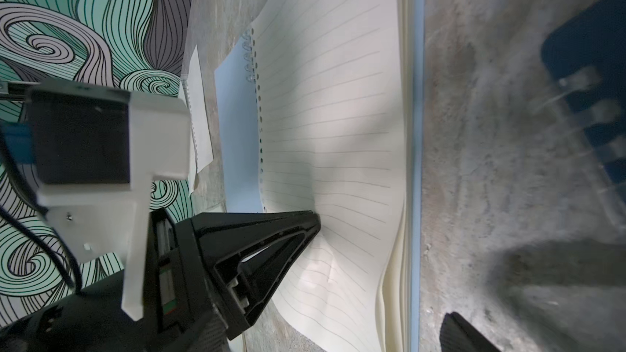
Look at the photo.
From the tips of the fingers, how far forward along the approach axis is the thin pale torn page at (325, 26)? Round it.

0.12 metres

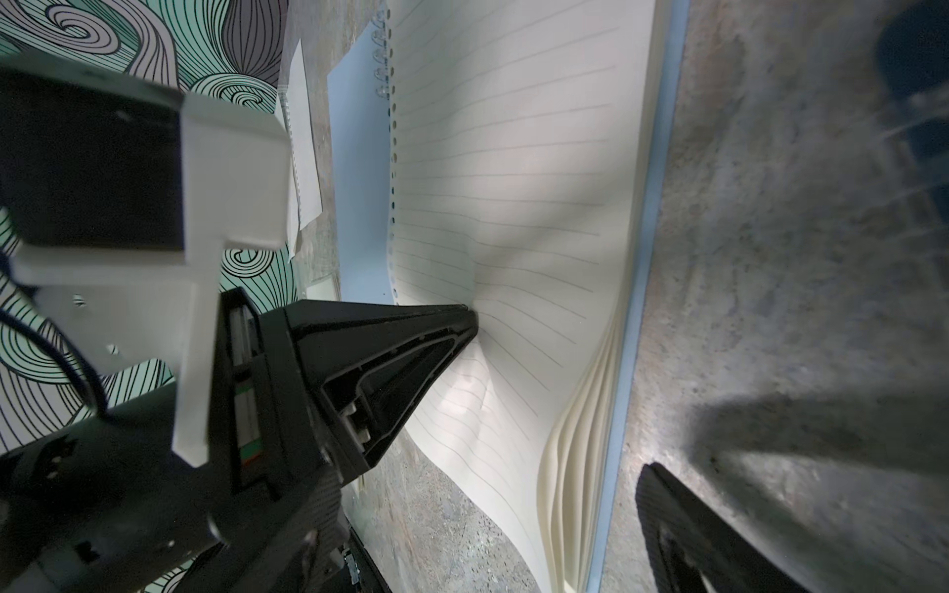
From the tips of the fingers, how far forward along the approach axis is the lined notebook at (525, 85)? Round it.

0.09 metres

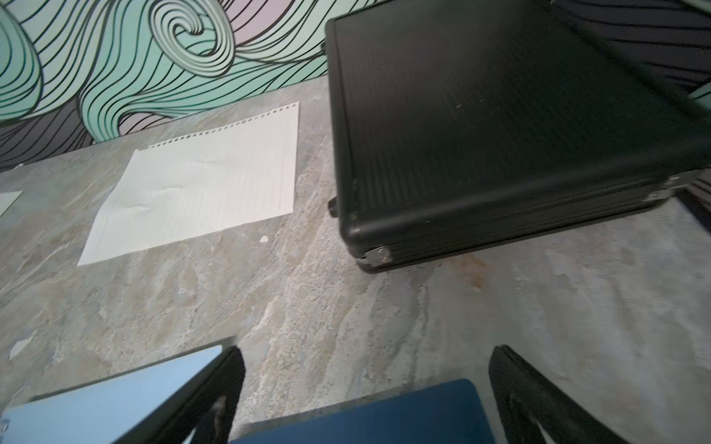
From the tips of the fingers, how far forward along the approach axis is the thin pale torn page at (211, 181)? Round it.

0.22 metres

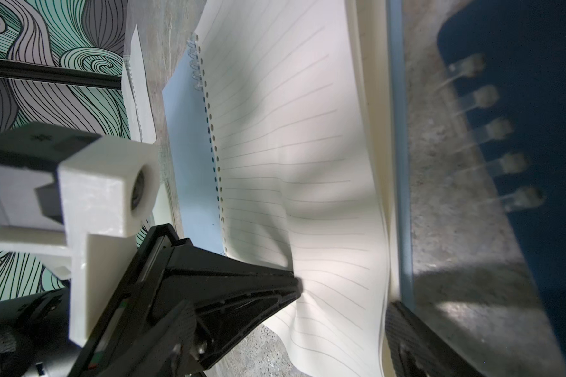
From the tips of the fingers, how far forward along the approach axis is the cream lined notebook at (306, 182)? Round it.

0.06 metres

